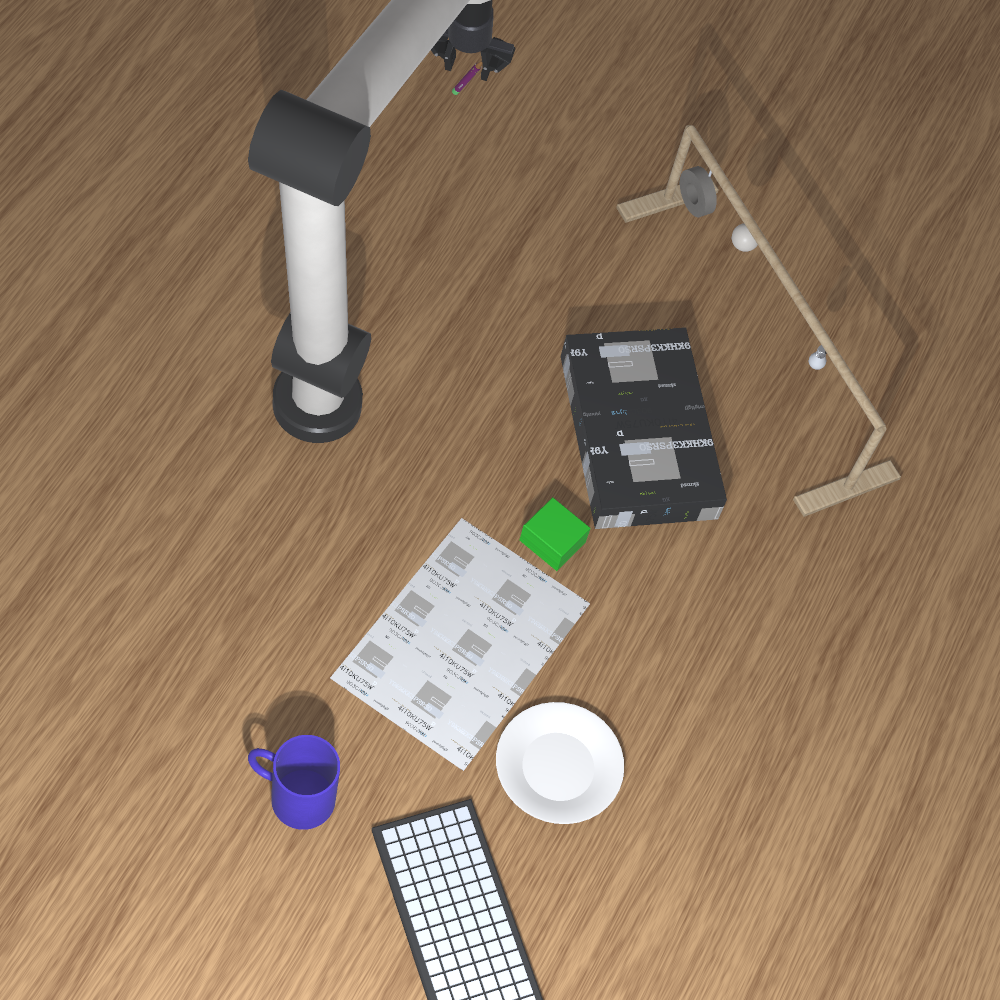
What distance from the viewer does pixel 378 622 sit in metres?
2.560

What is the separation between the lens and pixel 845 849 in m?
2.486

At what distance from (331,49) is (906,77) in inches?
36.19

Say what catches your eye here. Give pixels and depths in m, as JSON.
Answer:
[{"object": "ball", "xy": [743, 238], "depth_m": 2.751}, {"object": "plate", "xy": [560, 763], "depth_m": 2.491}]

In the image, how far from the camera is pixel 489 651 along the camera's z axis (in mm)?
2559

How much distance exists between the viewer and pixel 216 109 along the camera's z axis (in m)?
2.939

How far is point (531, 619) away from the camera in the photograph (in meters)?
2.589

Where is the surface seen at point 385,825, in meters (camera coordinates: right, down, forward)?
(-0.141, 0.400, 2.412)

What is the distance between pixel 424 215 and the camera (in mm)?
2891

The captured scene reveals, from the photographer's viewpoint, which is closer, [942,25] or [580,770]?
[580,770]

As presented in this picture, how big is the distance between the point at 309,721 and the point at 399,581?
23.2 cm

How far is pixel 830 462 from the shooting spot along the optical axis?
2.767 m

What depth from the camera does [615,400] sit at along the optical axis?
270.5 cm

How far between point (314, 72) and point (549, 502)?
83.1 cm

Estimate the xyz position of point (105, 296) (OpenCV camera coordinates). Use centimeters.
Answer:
(-55.4, -28.6, 275.4)

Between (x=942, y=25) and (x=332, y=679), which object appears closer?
(x=332, y=679)

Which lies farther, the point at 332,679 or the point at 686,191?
the point at 686,191

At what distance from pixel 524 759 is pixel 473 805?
9.4 centimetres
